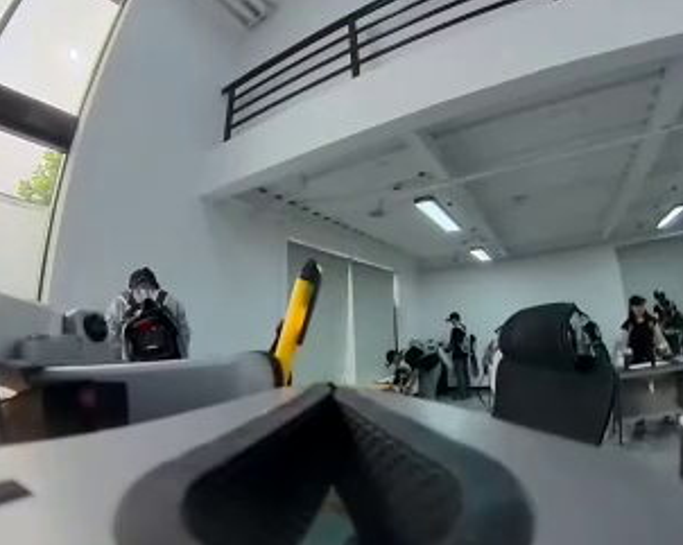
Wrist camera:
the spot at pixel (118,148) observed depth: 2.555m.
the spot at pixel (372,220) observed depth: 4.304m.
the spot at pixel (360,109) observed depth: 2.169m.
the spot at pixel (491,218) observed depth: 4.290m.
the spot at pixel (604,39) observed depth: 1.275m.
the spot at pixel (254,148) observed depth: 2.787m.
